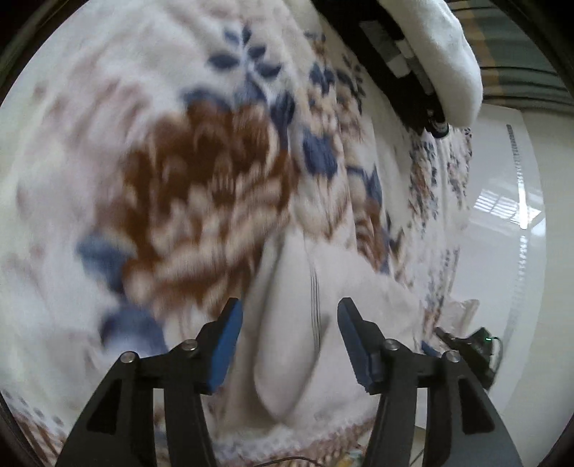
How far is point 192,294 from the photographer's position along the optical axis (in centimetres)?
14.5

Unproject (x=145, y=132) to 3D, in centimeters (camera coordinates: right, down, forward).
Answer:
(-9.2, -7.1, 10.8)

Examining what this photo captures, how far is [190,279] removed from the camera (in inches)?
5.63

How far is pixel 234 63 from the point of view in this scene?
0.135 m

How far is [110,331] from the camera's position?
0.351ft

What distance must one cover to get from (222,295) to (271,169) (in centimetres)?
10.7

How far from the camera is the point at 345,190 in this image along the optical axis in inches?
9.26

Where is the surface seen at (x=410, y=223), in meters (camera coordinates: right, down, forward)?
(0.226, -0.035, 0.367)

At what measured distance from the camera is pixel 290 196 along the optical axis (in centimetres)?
19.2

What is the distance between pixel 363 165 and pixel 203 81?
0.677ft

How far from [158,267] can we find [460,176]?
92.3cm

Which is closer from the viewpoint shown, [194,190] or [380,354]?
[380,354]

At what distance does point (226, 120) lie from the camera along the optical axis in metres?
0.144

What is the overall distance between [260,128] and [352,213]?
142mm

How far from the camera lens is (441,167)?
0.468 metres

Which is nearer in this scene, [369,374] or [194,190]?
[369,374]

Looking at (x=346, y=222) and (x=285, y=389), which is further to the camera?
(x=346, y=222)
